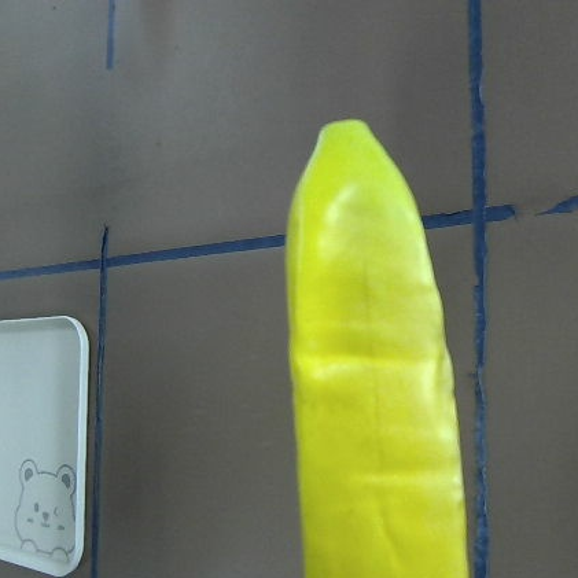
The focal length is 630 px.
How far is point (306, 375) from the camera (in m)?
0.123
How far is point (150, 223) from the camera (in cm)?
62.2
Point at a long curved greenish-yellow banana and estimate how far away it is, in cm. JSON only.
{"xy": [375, 405], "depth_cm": 12.0}
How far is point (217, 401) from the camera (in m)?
0.561
